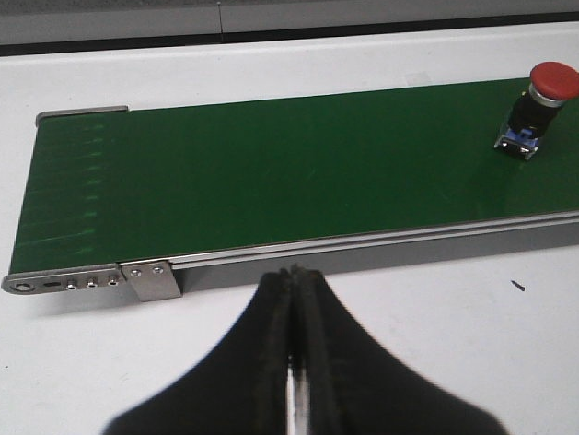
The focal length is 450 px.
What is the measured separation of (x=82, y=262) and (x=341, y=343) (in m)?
0.29

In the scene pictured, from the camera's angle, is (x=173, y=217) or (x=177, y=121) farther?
(x=177, y=121)

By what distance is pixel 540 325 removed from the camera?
0.38 m

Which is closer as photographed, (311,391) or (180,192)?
(311,391)

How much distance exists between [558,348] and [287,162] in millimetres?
267

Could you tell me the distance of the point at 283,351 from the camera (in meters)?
0.09

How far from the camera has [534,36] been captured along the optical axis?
571mm

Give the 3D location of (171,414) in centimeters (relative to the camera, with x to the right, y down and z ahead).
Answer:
(-1.5, 2.5, 6.0)

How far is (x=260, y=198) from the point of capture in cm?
35.6

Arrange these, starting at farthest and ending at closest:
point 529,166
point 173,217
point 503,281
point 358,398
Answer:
point 503,281 → point 529,166 → point 173,217 → point 358,398

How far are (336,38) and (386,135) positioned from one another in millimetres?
230

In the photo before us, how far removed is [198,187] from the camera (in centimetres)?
35.9

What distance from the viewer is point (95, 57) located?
527mm

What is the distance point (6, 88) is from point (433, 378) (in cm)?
51.9

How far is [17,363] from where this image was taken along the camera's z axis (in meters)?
0.35

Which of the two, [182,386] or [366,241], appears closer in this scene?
[182,386]

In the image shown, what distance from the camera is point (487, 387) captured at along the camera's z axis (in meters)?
0.36

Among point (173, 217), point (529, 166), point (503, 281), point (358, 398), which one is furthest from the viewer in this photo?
point (503, 281)

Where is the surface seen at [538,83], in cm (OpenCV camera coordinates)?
(18.3, -9.8, 32.9)

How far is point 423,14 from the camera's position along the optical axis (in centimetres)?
56.6

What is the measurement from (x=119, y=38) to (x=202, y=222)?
320mm

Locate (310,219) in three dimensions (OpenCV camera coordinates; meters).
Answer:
(0.016, 0.002, 0.348)

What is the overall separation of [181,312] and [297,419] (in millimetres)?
298
